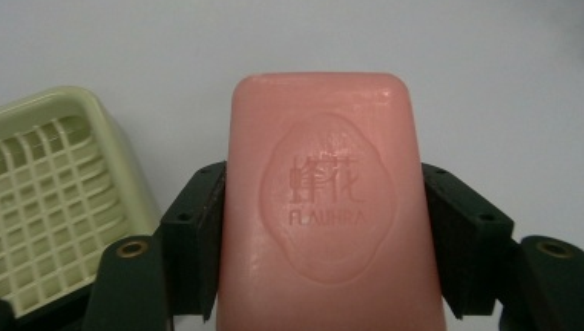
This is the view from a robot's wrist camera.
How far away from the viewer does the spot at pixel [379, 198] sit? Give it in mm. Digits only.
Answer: 71
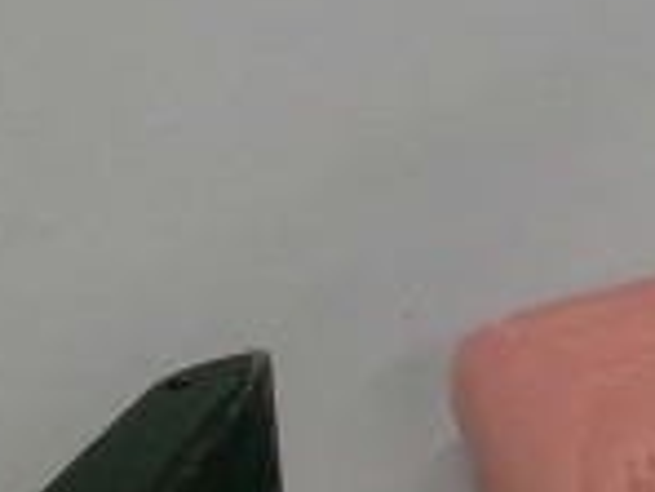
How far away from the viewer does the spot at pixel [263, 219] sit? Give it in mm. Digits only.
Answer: 192
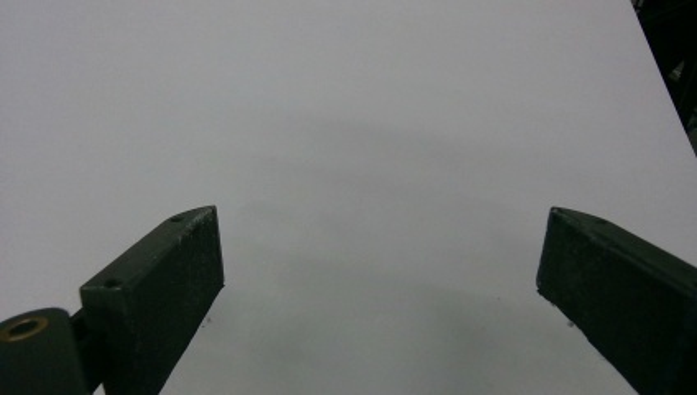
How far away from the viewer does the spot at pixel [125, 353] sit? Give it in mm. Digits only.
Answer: 58
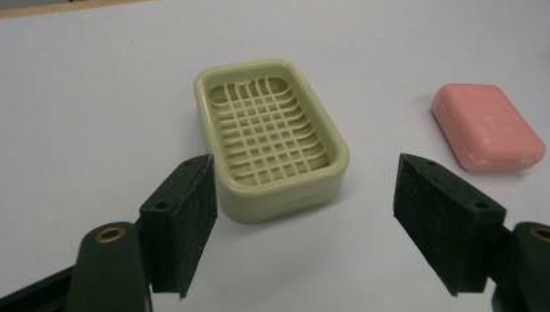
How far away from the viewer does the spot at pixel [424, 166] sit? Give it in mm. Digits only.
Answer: 90
